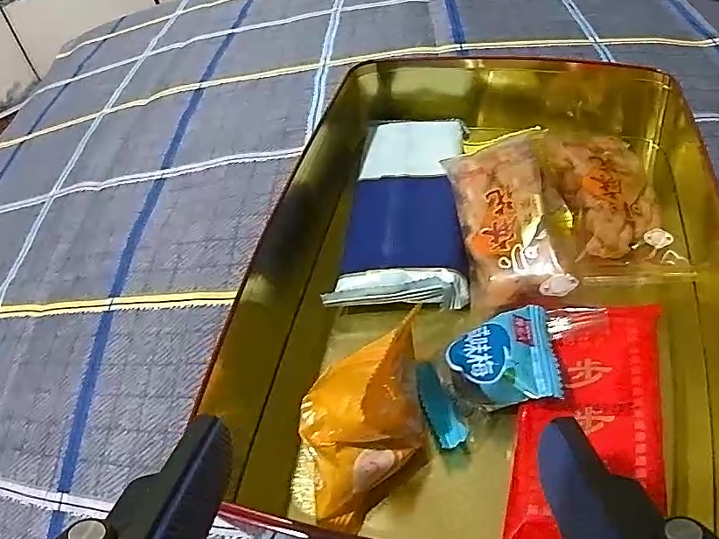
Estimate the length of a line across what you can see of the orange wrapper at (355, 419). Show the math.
Real size ≈ 4.2 cm
Opposite edges: (300, 413), (427, 429)
Size in pixels = √((427 − 300)² + (429 − 413)²) = 128 px
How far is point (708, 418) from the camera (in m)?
0.175
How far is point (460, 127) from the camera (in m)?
0.278
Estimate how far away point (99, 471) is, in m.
0.204
